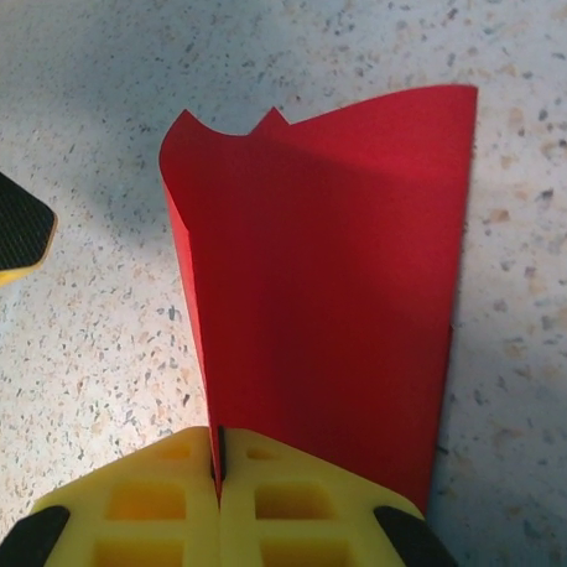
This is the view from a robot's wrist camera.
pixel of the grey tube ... Grey tube not found
paper (x, y) ... (336, 282)
